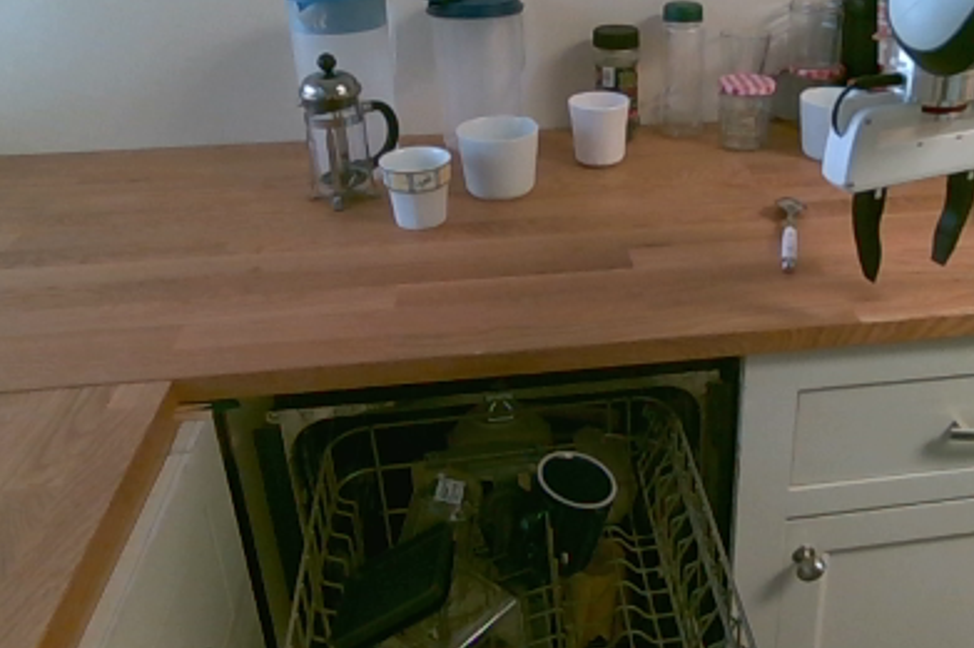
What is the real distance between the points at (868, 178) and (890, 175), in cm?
2.4
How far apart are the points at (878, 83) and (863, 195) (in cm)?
10.0
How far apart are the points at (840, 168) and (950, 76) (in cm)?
14.8
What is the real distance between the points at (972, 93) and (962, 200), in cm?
12.6
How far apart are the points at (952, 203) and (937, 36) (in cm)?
27.3
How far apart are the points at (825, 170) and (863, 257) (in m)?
0.10
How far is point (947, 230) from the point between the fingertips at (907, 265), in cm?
5.0
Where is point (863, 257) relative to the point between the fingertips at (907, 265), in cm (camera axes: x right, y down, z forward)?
-4.8, -0.7, -2.4
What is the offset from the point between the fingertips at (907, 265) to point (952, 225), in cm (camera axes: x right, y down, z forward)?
3.9, -3.7, -0.8
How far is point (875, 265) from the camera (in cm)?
90.5
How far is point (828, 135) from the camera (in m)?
0.85
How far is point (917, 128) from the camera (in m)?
0.86
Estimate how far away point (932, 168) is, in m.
0.88
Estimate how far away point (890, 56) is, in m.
0.84
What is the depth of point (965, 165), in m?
0.90
